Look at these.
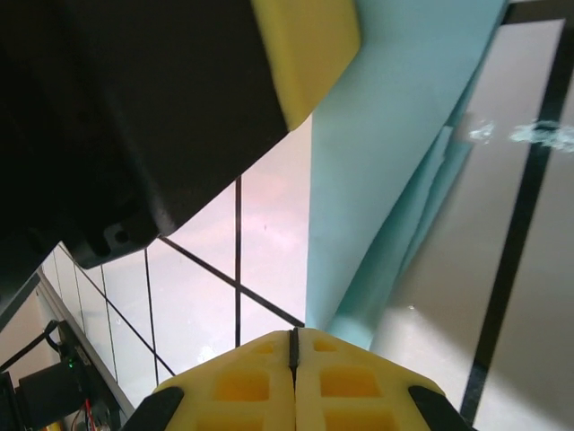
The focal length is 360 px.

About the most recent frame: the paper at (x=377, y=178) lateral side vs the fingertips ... Right
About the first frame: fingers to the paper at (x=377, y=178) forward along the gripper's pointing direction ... 1.0 inches
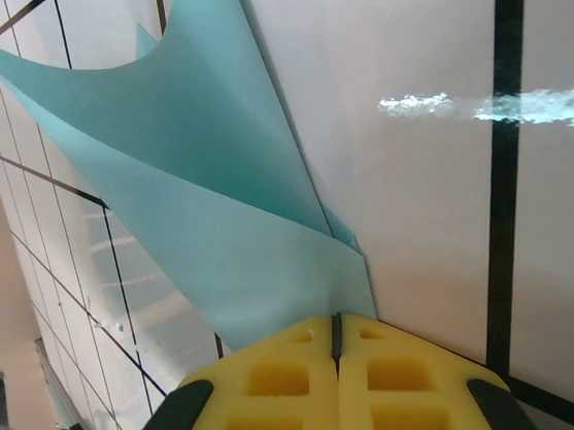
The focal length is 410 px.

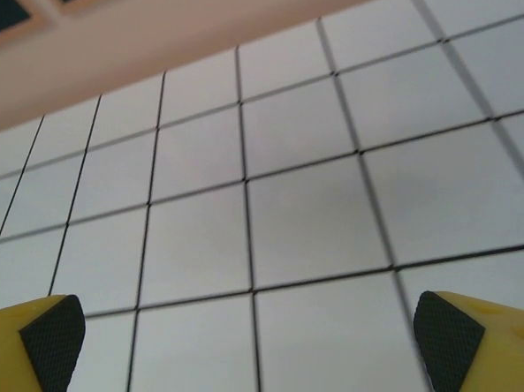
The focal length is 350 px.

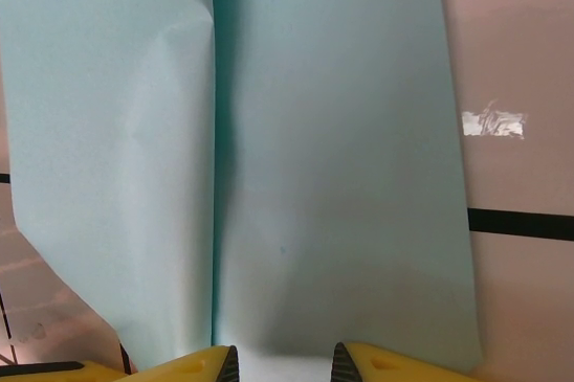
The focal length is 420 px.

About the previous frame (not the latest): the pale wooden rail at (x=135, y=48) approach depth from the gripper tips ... 16.0 inches
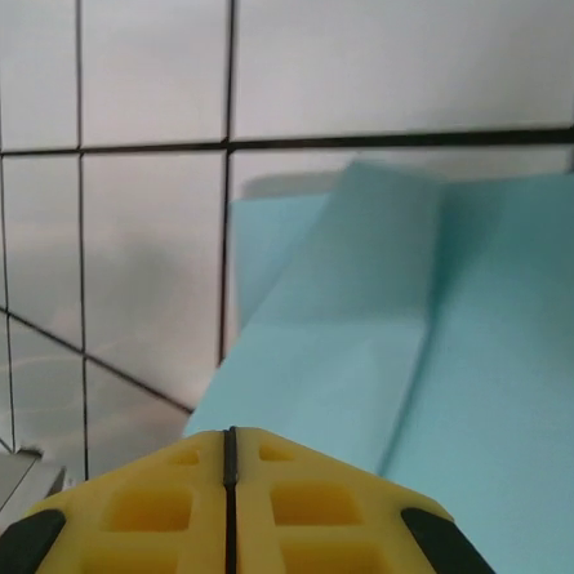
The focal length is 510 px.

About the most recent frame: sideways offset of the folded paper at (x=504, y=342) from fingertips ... 2.4 inches right
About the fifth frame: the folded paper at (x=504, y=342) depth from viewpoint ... 4.4 inches
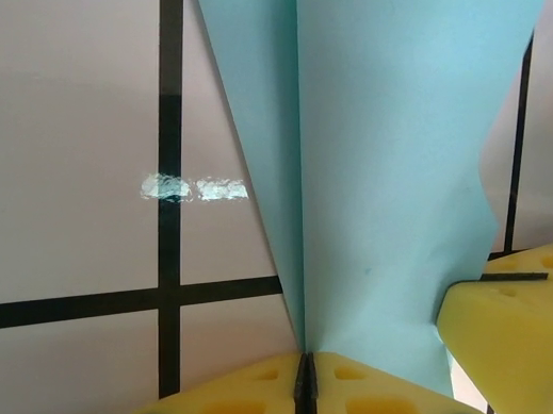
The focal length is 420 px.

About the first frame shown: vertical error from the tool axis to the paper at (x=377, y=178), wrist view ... 1.5 inches up
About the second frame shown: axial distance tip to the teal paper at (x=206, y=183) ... 0.7 inches
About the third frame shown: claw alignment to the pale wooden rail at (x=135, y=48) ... 5.4 inches left and 1.2 inches up
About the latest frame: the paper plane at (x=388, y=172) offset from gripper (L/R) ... 0.7 inches right
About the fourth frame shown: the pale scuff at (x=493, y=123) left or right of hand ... Right
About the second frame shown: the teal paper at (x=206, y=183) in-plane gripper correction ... 1.2 inches left and 1.2 inches up
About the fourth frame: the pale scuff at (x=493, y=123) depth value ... 2.6 inches
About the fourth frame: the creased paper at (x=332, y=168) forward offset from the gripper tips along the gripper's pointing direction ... 0.4 inches
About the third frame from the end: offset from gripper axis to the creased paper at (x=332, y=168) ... 0.3 inches right and 1.7 inches up
